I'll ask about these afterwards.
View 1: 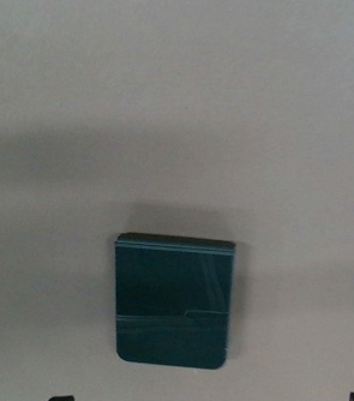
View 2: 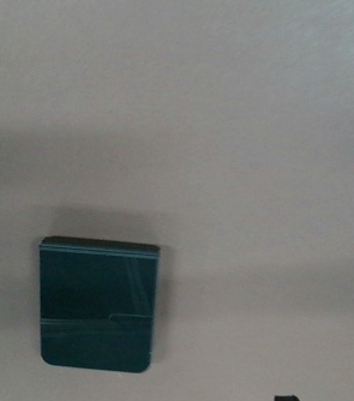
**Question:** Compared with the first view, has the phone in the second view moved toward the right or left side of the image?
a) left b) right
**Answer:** a

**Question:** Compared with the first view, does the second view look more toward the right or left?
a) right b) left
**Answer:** a

